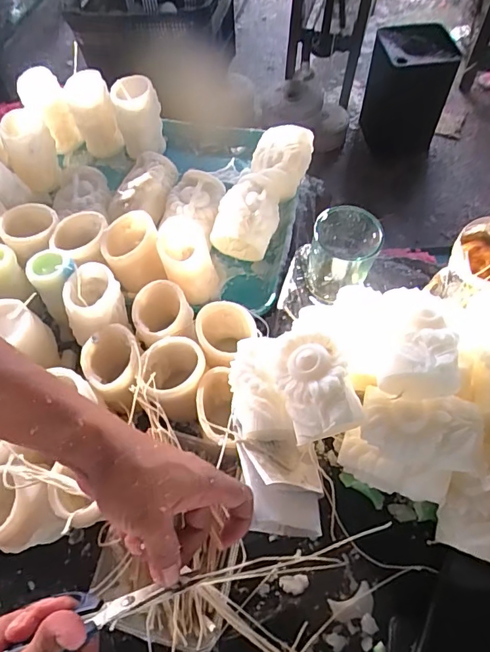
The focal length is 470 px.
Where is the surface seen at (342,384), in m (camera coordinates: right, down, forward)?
(0.081, 0.048, 0.386)

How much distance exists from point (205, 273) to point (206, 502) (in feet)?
0.952

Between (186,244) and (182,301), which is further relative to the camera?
(186,244)

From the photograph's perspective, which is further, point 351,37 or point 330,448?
point 351,37

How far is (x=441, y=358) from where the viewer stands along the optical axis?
0.368 m

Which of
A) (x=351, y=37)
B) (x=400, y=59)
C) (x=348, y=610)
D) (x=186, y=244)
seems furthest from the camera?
(x=351, y=37)

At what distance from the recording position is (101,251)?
21.79 inches

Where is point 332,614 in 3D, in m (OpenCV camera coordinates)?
(0.077, 0.253, 0.408)

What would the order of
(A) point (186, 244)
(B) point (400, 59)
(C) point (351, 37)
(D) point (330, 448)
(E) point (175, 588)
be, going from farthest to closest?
(C) point (351, 37) → (B) point (400, 59) → (A) point (186, 244) → (D) point (330, 448) → (E) point (175, 588)

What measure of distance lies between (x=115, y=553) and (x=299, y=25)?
191.5 centimetres

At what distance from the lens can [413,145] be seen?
1755mm

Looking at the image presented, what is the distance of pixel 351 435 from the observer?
439 mm

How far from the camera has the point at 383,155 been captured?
1.784m

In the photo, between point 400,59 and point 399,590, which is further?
point 400,59

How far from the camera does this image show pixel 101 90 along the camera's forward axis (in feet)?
2.255

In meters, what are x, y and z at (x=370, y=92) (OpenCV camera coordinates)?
(0.454, -0.842, 1.681)

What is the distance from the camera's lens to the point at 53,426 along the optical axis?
315 mm

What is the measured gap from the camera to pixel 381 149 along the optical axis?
178.2 cm

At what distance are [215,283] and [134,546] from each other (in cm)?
33.7

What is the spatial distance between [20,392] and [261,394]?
20.3 cm

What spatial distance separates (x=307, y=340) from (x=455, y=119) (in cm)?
191.1

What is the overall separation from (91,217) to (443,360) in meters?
0.435

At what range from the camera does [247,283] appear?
24.87 inches
